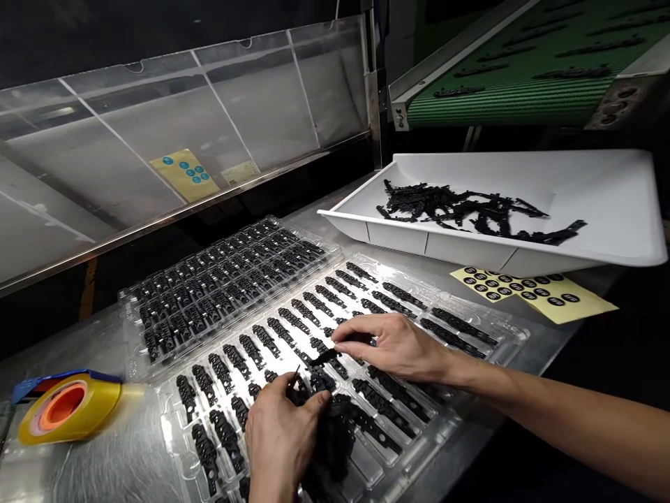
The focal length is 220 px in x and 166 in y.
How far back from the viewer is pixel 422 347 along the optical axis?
0.226m

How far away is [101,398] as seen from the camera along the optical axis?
311mm

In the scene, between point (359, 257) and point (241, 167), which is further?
point (241, 167)

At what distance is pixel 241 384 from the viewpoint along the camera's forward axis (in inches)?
12.70

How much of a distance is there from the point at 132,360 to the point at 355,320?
0.421 metres

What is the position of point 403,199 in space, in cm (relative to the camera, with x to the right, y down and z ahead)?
(17.7, -18.2, 60.4)

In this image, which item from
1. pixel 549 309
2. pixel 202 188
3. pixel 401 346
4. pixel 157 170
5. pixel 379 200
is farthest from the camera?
pixel 379 200

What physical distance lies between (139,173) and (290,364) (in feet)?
1.902

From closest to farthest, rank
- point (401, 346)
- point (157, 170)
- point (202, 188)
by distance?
point (401, 346)
point (157, 170)
point (202, 188)

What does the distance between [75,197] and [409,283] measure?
67.5 centimetres

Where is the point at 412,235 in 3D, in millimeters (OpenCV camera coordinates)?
(143, -39, 433)

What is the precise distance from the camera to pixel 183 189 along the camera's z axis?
486 millimetres

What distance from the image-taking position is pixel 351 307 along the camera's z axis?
401mm

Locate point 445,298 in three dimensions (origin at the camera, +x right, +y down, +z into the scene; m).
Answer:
(0.182, 0.103, 0.387)

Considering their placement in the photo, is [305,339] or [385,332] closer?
[385,332]

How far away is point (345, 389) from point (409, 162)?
0.744 m

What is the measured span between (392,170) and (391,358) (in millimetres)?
664

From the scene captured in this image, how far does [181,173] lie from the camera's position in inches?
18.28

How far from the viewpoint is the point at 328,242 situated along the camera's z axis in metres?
0.509

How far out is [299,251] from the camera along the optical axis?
50.5 cm

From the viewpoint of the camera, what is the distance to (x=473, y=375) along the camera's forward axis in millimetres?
217

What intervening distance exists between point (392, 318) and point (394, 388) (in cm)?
15.3

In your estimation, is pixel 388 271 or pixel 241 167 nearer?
pixel 388 271
